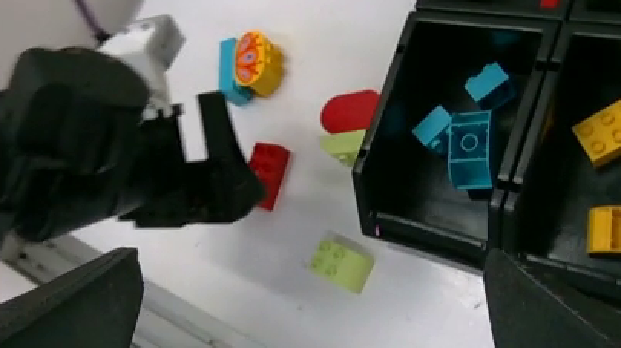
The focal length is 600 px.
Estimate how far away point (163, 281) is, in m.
0.63
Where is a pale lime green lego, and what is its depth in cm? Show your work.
Pixel: (339, 264)
Edges: (315, 253), (366, 276)
Span in pixels = √((366 - 315)² + (276 - 253)²) = 56 px
True span ≈ 4.9 cm
Depth = focal length · true span / span in pixels = 600 · 4.9 / 56 = 52.5 cm
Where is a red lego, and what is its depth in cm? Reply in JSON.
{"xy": [270, 160], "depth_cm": 58.0}
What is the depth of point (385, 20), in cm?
58.5
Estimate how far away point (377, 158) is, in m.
0.47
